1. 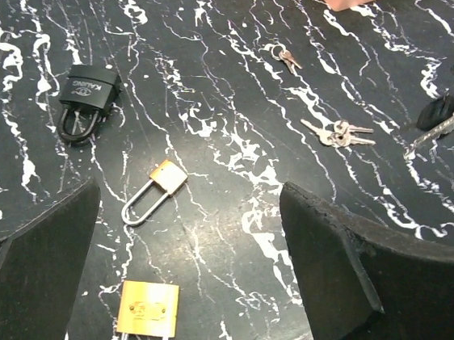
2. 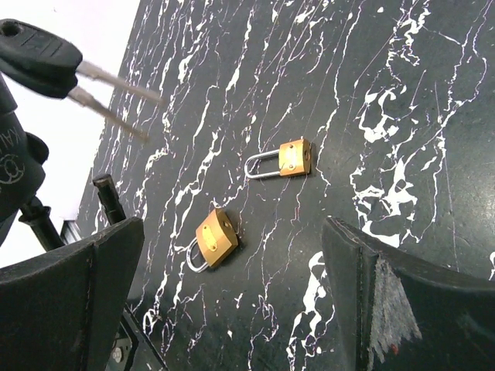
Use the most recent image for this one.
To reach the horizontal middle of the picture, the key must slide right.
